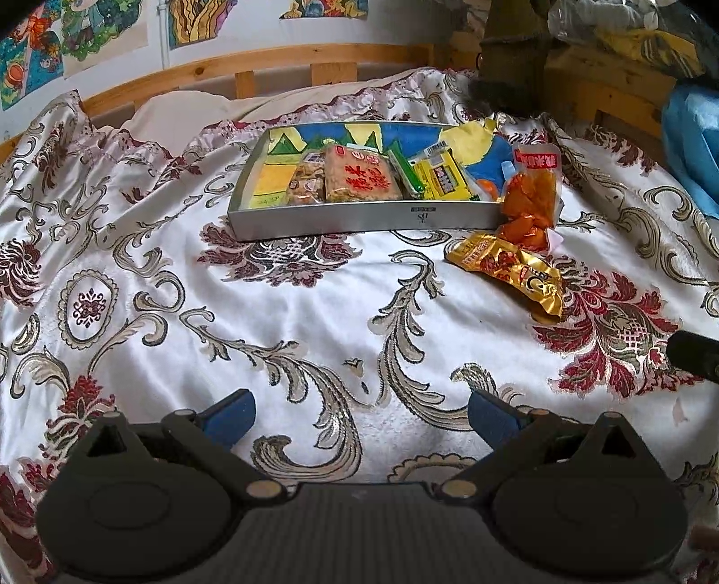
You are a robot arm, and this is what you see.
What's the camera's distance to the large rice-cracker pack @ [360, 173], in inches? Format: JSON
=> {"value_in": 13.2}
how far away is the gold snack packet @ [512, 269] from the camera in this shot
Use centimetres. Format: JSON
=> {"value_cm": 25.3}
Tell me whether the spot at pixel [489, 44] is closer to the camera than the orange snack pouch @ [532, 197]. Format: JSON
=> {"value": false}
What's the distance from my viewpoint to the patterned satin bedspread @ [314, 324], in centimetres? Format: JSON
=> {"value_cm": 23.1}
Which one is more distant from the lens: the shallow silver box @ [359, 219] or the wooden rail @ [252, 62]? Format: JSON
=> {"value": "wooden rail"}
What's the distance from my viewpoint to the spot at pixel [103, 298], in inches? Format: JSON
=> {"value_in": 9.1}
